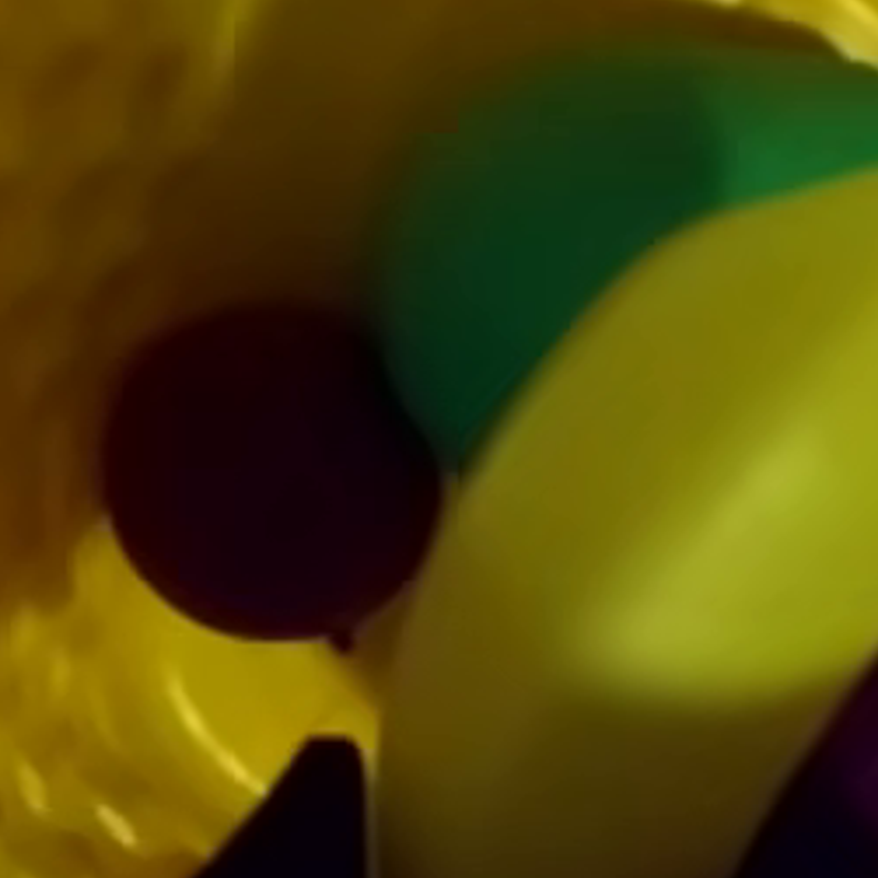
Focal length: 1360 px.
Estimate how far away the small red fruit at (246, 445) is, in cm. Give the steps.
Physical size ~ 5.0 cm
Opposite edges: (179, 323), (350, 636)
Apparent size = sqrt((350 - 179)**2 + (636 - 323)**2) = 357 px
Distance from the camera = focal length * physical size / apparent size = 1360 * 5.0 / 357 = 19.0 cm
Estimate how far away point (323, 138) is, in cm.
19.0
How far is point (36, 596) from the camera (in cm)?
18.2
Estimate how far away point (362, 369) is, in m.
0.18
